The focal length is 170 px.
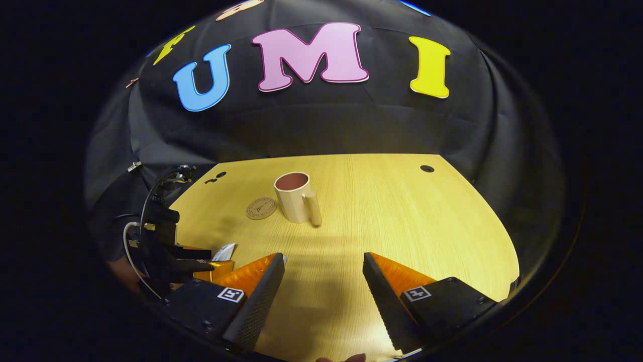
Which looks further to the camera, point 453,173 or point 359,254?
point 453,173

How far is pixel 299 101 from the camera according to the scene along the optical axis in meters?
0.441

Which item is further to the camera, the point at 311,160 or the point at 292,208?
the point at 311,160

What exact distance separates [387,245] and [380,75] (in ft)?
1.678

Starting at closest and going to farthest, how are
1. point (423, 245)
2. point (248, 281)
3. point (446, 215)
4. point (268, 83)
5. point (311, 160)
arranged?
1. point (248, 281)
2. point (423, 245)
3. point (446, 215)
4. point (268, 83)
5. point (311, 160)

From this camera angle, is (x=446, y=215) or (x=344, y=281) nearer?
(x=344, y=281)

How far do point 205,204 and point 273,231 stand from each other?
301mm

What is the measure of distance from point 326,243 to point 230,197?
0.341 metres

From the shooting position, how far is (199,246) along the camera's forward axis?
0.897ft

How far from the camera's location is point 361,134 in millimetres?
515

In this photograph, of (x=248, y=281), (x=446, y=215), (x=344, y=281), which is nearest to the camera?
(x=248, y=281)

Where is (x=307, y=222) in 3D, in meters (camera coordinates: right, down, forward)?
(-0.031, 0.087, 0.327)

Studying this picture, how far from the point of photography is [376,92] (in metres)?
0.397

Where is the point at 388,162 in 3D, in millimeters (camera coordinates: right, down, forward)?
(222, -89, 502)

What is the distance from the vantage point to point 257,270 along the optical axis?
104 mm

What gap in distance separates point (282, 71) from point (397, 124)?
424mm

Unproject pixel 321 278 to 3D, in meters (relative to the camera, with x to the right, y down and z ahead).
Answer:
(-0.001, 0.165, 0.213)

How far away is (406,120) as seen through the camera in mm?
449

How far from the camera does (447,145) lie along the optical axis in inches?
18.75

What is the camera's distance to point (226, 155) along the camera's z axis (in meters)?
0.628

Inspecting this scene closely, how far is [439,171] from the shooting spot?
1.391 ft

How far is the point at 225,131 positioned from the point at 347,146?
0.489m

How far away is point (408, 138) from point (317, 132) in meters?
0.330
